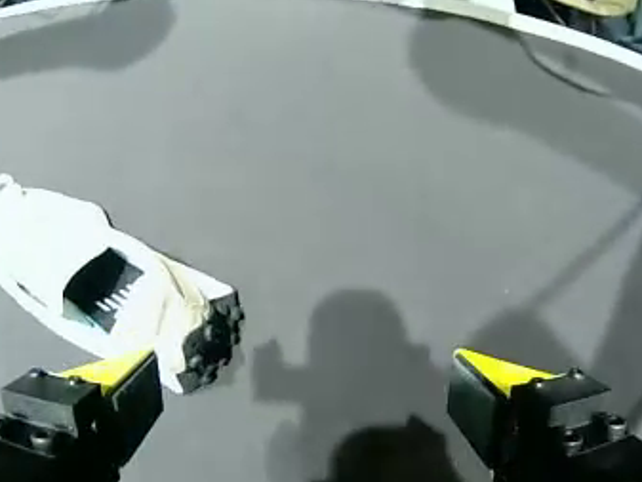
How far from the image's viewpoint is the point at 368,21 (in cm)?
39.6

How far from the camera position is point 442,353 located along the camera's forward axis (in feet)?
0.939

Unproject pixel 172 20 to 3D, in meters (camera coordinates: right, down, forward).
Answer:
(-0.186, -0.270, 0.421)

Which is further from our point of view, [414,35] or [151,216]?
[414,35]

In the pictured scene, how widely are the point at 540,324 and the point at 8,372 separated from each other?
1.598 ft

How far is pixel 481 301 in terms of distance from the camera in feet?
0.971

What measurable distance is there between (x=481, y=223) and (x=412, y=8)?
10.59 inches

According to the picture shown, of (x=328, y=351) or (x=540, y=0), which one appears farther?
(x=540, y=0)

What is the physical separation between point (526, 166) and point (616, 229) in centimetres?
11.0

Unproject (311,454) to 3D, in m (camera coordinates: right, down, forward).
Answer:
(-0.007, 0.158, 0.269)

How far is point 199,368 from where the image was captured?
0.870 feet

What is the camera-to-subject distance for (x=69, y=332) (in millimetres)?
231

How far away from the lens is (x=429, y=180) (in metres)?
0.331

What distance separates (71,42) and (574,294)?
660 mm

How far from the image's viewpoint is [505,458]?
7.6 cm

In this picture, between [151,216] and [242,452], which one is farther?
[151,216]

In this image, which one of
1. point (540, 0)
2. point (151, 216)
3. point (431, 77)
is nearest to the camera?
point (151, 216)

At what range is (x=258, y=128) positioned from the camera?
35.7cm

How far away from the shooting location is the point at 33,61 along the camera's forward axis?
429 mm

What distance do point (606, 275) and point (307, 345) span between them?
0.875ft

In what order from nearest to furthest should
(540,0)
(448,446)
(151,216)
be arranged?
(448,446) < (151,216) < (540,0)

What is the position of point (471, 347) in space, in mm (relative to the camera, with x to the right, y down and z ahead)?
(114, 83, 286)

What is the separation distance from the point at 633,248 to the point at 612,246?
0.091ft
